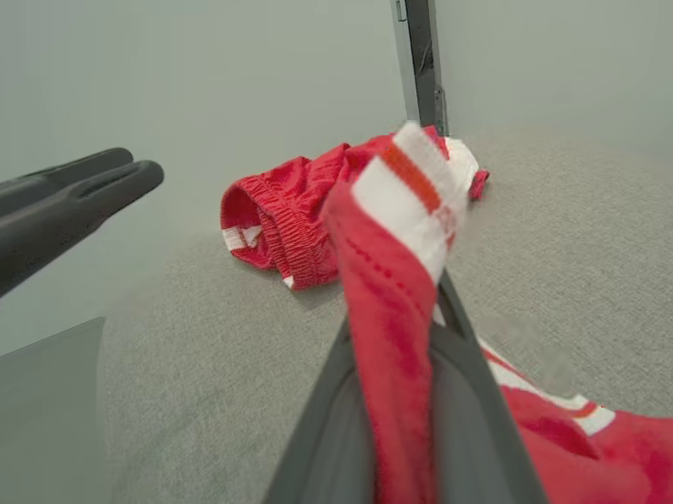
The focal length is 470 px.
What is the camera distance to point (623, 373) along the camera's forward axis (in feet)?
0.715

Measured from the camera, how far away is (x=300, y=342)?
0.302 m

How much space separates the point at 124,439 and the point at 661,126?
0.774 meters

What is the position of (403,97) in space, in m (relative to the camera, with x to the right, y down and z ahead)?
(0.132, -0.301, 0.891)

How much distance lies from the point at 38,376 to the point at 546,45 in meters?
1.077

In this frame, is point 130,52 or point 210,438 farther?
point 130,52

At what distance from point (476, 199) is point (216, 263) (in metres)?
0.228

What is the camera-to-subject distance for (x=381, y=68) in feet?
2.787

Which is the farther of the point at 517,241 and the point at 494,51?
the point at 494,51

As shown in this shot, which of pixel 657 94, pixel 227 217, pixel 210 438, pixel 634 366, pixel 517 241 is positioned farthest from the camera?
pixel 657 94

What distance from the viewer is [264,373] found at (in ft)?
0.964

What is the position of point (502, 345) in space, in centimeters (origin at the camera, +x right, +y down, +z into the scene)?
(9.1, 5.2, 25.1)

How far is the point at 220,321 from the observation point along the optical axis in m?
0.347

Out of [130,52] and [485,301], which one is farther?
[130,52]

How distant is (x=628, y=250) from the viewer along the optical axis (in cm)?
28.6

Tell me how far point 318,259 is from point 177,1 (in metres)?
0.578

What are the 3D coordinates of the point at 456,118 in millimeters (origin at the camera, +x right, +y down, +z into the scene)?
(294, -326, 1104)

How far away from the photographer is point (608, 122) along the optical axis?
72.9 cm

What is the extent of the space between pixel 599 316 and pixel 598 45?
63.3cm

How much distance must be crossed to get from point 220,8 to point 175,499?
686mm

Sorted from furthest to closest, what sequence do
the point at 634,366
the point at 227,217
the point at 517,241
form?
1. the point at 227,217
2. the point at 517,241
3. the point at 634,366

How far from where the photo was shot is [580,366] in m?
0.227

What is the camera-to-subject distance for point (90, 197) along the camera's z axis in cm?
17.0
